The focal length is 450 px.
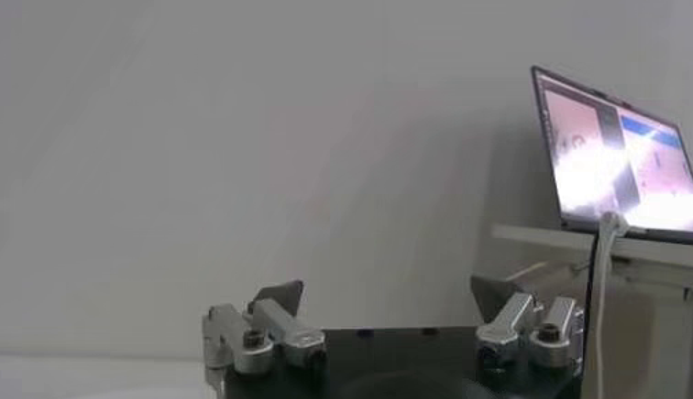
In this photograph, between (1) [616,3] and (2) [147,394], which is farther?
(1) [616,3]

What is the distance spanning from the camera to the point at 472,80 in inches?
27.74

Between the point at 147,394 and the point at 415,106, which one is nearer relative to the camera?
the point at 147,394

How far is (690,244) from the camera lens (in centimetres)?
36.5

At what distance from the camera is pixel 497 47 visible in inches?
28.33

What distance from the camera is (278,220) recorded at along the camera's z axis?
1.994ft

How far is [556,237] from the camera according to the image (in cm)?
49.1

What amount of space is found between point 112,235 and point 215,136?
16.6 centimetres

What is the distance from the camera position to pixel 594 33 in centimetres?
78.9

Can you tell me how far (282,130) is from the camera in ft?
1.999

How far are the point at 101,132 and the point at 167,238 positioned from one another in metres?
0.144

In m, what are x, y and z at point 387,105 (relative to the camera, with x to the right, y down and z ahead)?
(0.060, -0.137, 0.659)

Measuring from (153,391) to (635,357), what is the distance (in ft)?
2.187

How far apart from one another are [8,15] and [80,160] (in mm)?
169

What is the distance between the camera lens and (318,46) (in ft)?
2.047

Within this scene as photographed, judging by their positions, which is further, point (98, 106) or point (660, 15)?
point (660, 15)

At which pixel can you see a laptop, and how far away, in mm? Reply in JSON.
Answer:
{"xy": [622, 157], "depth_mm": 688}

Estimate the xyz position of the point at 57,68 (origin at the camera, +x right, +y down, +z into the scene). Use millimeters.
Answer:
(-325, -148, 527)
